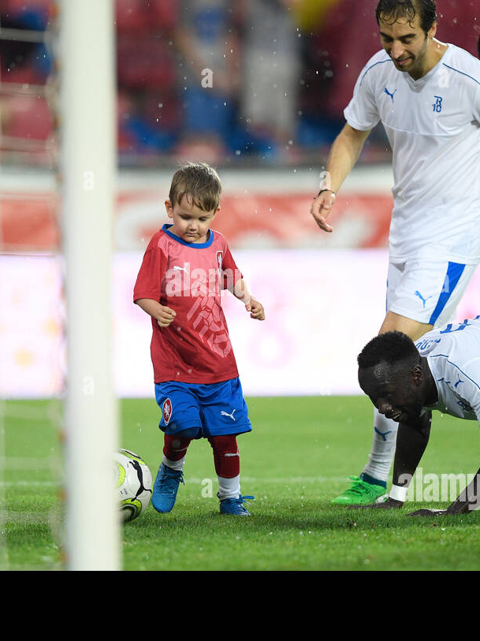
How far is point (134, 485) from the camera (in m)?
8.797
